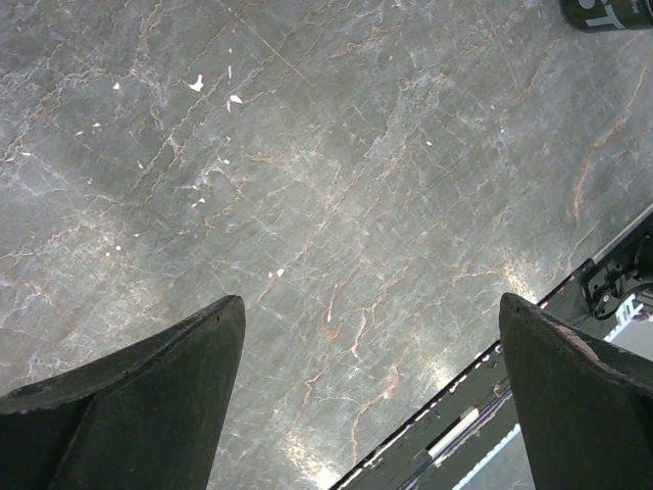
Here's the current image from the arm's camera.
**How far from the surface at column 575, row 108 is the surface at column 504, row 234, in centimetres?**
14.5 cm

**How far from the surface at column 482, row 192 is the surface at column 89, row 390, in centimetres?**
37.6 cm

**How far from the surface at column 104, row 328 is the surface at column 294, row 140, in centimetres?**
18.3 cm

